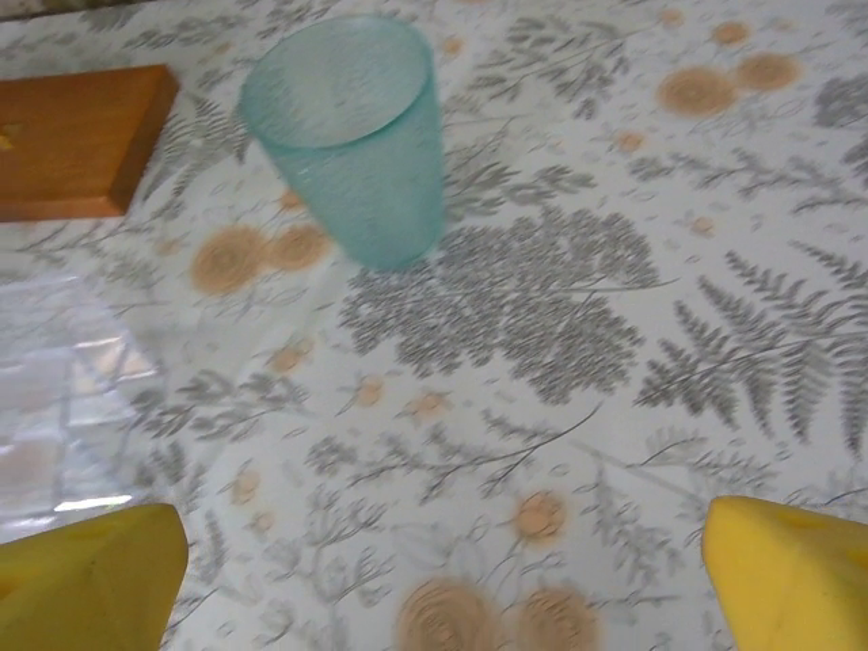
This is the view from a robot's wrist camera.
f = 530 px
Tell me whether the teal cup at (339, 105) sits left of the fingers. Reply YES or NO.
YES.
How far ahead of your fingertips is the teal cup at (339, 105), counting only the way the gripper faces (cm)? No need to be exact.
19
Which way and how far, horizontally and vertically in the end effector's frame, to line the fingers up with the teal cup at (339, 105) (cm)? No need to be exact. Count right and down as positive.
[-4, -6]
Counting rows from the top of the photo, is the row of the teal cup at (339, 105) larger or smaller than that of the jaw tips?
Smaller.
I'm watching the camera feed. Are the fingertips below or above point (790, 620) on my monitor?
Above.
